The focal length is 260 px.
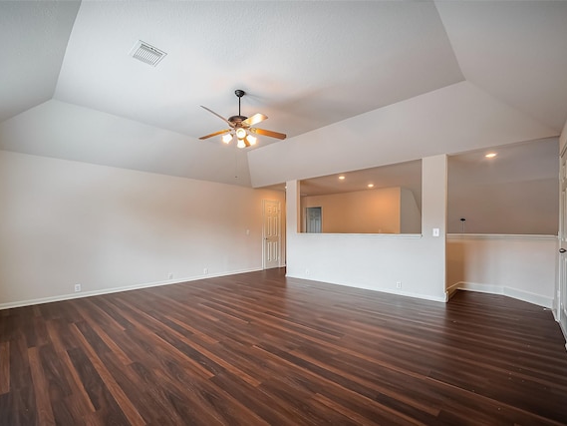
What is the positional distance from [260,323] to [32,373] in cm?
228

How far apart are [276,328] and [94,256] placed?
4084 mm

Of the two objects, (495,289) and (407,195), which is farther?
(407,195)

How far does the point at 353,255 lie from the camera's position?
5.62m

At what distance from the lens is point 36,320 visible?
3.69 meters

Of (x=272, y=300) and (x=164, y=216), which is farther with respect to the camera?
(x=164, y=216)

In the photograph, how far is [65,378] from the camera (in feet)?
7.42

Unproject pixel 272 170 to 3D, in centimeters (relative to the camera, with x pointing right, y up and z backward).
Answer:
(-28, 108, -658)

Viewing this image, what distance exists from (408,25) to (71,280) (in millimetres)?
6369

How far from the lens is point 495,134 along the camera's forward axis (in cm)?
368

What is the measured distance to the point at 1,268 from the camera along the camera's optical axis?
425 centimetres

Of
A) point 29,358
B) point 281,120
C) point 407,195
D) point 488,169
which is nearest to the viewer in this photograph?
point 29,358

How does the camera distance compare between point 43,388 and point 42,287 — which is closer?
point 43,388

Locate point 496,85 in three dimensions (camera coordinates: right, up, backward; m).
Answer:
(2.37, 1.42, -2.90)

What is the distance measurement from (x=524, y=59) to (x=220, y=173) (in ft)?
19.1

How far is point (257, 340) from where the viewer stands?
2.98 m

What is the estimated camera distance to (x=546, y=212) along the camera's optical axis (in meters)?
6.29

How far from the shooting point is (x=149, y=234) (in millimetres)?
5837

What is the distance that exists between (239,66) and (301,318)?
330 centimetres

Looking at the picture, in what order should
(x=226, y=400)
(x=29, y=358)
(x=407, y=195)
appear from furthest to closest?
1. (x=407, y=195)
2. (x=29, y=358)
3. (x=226, y=400)

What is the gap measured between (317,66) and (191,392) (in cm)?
332

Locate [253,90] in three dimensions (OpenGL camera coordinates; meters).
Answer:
(-0.39, 1.59, -3.38)

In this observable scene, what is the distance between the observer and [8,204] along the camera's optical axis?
4.31 metres
